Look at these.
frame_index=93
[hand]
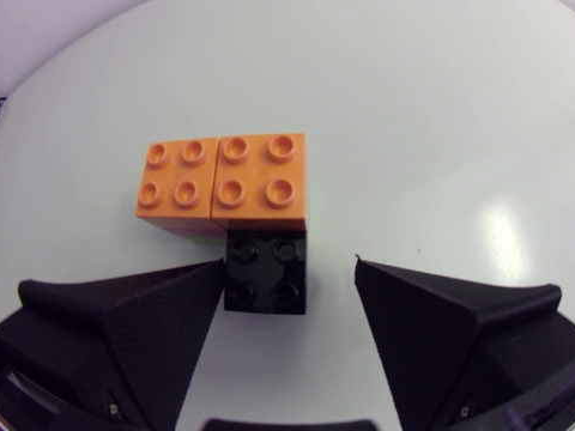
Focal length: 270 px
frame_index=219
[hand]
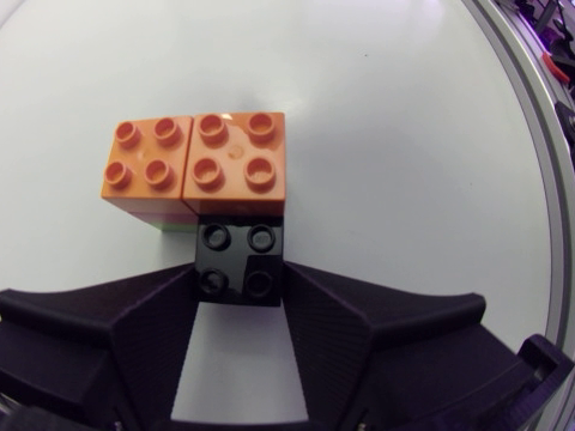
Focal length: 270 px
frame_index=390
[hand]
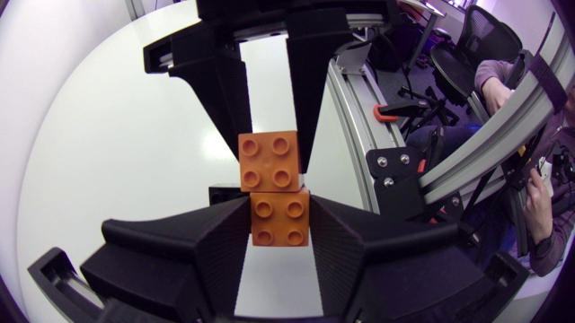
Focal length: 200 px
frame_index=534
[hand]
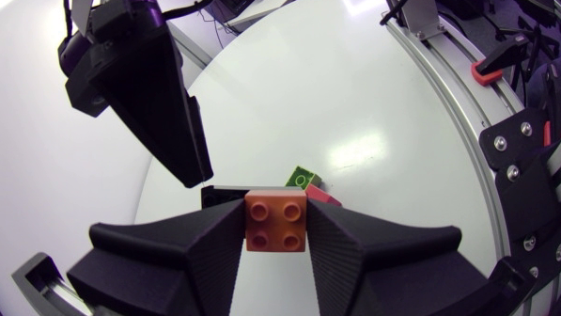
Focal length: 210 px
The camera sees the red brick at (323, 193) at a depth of 22.0 cm.
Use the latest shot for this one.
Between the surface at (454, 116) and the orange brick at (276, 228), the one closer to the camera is the orange brick at (276, 228).
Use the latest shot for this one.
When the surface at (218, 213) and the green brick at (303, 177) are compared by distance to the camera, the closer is the surface at (218, 213).
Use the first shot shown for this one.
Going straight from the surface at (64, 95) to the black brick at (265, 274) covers 29.8 cm.
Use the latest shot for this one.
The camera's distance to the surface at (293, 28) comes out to 51.5 cm.
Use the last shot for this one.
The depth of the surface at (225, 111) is 50.9 cm.
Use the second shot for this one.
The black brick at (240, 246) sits 9.3 cm from the camera.
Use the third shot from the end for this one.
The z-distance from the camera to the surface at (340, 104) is 15.3 cm.
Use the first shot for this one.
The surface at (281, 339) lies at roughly 12.8 cm from the camera.
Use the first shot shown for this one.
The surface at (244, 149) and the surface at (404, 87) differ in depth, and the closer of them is the surface at (244, 149).
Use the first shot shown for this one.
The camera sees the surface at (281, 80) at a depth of 16.8 cm.
